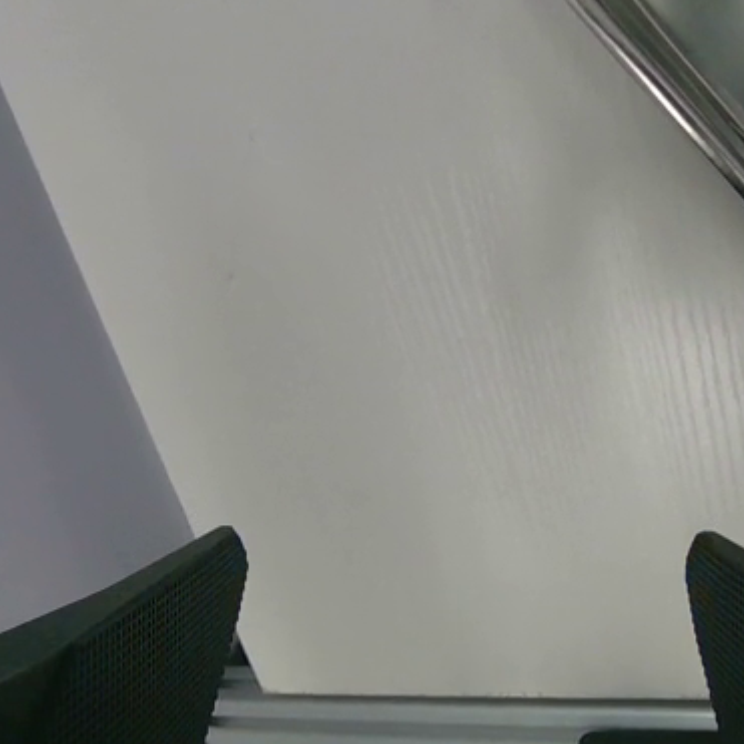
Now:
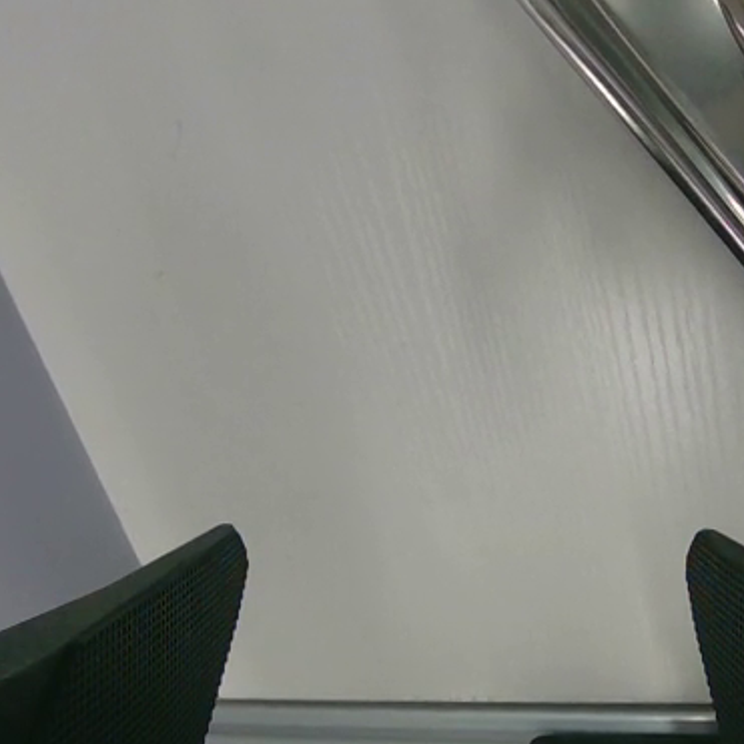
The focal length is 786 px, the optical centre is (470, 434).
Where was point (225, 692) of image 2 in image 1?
[275, 687]
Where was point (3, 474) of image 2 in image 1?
[77, 471]
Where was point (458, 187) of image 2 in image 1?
[511, 188]
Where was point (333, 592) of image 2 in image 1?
[388, 587]
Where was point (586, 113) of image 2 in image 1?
[634, 114]
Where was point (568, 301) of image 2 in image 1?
[617, 296]
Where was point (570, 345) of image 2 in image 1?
[619, 339]
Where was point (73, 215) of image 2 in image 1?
[149, 224]
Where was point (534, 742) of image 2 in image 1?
[583, 739]
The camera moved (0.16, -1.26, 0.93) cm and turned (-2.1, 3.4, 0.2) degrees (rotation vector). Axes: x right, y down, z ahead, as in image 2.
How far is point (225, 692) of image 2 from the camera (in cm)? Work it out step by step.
Match in image 1: (275, 687)
Lens distortion: small
With the camera's turn undone = (275, 687) rotated by (2.1, -3.4, -0.2) degrees = (228, 660)
Shift in y = 660 - 692 = -32 px
Pixels from centre = 660 - 434 = 226 px
Depth = (focal length * move down - pixels from centre * move ahead) / shift = (786 * (-1.26) - 226 * 0.93) / (-32) = (-990.36 - 210.18) / (-32) = -1200.54 / (-32) = 37.5 cm
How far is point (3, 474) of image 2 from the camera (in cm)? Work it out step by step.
Match in image 1: (77, 471)
Lens distortion: small
With the camera's turn undone = (77, 471) rotated by (2.1, -3.4, -0.2) degrees = (17, 444)
Shift in y = 444 - 474 = -30 px
Pixels from centre = 444 - 434 = 10 px
Depth = (focal length * move down - pixels from centre * move ahead) / shift = (786 * (-1.26) - 10 * 0.93) / (-30) = (-990.36 - 9.3) / (-30) = -999.66 / (-30) = 33.3 cm
